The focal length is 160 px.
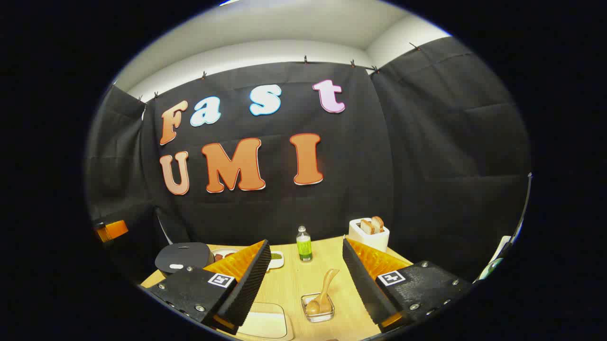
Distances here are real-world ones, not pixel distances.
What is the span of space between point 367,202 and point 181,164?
4.203 feet

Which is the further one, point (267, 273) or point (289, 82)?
point (289, 82)

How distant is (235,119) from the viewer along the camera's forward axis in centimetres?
79.2

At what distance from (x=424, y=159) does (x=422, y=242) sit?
22.64 inches

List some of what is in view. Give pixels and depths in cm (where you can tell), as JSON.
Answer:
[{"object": "light wooden table", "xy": [289, 284], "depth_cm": 43.6}, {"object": "small clear square holder", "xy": [317, 308]}]

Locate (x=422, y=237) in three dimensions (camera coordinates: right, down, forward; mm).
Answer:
(720, 437, 637)

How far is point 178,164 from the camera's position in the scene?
78.3 centimetres

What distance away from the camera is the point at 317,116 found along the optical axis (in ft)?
2.793

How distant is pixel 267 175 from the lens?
0.833 m

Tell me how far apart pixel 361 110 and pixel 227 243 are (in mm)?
1380

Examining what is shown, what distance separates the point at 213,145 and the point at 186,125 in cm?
32.9

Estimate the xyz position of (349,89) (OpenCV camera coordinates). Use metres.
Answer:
(0.322, -0.686, 0.894)

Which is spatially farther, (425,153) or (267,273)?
(425,153)

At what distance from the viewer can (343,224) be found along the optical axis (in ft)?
2.921

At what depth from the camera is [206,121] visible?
783 millimetres

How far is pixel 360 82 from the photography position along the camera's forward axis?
0.915 metres

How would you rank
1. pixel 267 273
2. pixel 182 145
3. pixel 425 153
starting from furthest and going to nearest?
pixel 182 145
pixel 425 153
pixel 267 273

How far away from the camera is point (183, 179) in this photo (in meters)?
0.800
